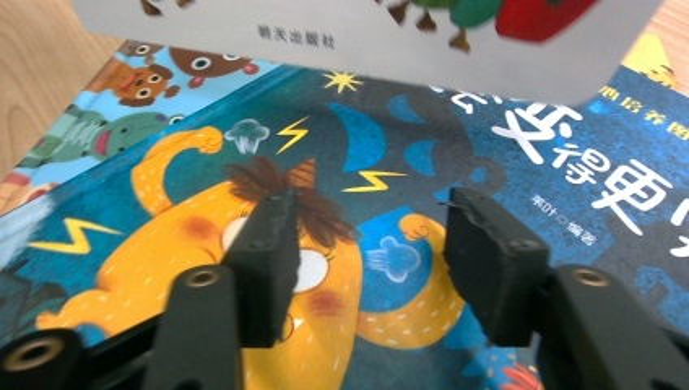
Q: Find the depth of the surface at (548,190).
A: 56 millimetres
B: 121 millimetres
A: B: 121 millimetres
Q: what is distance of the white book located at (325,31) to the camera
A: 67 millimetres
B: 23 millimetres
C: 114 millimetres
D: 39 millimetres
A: C: 114 millimetres
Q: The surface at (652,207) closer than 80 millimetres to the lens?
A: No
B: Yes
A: A: No
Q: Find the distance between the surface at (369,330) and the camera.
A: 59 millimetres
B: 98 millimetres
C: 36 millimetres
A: B: 98 millimetres
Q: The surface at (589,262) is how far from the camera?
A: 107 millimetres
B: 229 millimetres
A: A: 107 millimetres
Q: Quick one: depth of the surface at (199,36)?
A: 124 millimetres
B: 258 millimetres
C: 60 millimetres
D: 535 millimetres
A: A: 124 millimetres
